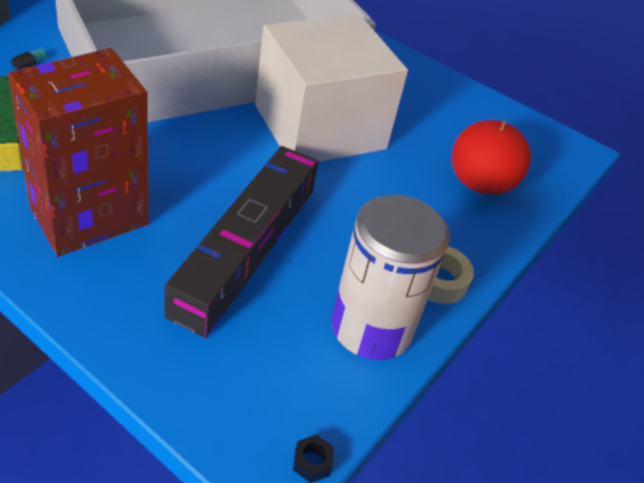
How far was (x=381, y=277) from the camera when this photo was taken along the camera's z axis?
1.757 feet

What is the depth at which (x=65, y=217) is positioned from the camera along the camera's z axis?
601 mm

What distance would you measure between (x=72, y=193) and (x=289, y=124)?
232 millimetres

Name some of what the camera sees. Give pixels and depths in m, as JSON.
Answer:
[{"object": "can", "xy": [389, 276], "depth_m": 0.532}, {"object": "nut", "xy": [318, 448], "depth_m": 0.540}, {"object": "box", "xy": [83, 148], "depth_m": 0.564}]

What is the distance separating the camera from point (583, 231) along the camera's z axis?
214.7 centimetres

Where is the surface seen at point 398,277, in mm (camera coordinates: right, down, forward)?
(52, 24, 532)

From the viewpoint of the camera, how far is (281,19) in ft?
3.057

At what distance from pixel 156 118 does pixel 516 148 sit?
0.354 metres

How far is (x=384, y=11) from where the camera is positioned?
111.41 inches

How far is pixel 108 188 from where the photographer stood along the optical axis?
1.992 ft

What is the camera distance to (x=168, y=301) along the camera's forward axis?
0.584 meters

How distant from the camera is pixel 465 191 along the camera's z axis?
76.2 centimetres

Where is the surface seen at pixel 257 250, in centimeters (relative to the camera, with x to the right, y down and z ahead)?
(-5.3, 0.7, 62.8)

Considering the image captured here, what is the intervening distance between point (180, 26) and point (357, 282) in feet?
1.578
